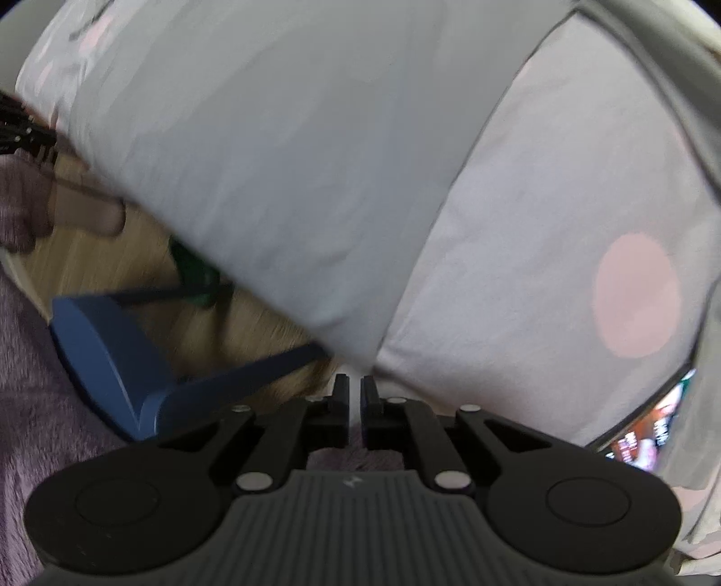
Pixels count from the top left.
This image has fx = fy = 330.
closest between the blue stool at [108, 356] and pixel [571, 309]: pixel [571, 309]
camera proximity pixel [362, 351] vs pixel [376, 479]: pixel [376, 479]
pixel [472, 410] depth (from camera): 8.6 centimeters
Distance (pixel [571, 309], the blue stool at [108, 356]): 33.1 centimeters
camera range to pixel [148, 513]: 4.0 centimeters
